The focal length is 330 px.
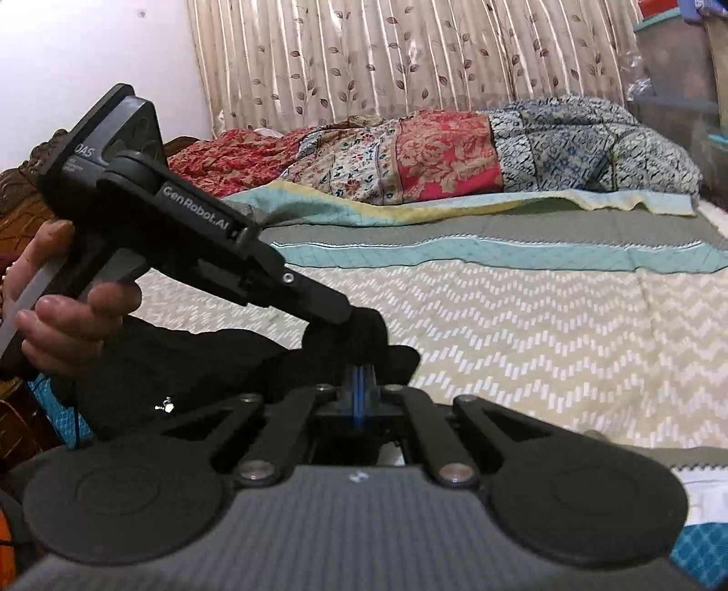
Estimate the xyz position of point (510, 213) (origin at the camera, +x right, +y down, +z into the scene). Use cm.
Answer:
(29.1, -14.9, 58.6)

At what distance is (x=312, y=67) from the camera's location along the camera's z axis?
4.096 feet

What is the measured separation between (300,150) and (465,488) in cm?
116.0

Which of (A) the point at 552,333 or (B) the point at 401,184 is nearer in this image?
(A) the point at 552,333

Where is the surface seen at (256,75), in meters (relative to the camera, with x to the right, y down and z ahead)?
(-0.491, -1.054, 1.346)

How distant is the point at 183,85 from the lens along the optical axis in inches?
53.81

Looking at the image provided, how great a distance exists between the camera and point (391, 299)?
0.44m

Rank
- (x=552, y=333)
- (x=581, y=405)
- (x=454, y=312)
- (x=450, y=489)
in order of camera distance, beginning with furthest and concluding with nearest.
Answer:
(x=454, y=312) → (x=552, y=333) → (x=581, y=405) → (x=450, y=489)

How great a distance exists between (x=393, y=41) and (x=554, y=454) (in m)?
1.48

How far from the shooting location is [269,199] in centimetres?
87.9

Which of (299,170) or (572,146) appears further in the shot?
(299,170)

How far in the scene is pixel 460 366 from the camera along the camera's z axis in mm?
292

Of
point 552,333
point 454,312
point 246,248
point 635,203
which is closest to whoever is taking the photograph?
point 246,248

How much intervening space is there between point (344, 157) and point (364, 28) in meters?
0.79

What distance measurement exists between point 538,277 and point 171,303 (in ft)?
2.13

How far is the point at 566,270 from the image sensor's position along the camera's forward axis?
0.39 metres

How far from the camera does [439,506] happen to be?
0.152 ft

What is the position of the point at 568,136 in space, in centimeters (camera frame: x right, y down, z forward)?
(48.0, -35.6, 60.3)

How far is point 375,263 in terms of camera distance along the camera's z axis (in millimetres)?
555

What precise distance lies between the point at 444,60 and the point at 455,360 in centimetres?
127.7

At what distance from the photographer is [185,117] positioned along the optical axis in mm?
1430

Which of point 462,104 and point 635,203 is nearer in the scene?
point 635,203

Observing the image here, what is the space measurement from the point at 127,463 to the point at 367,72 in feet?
4.89
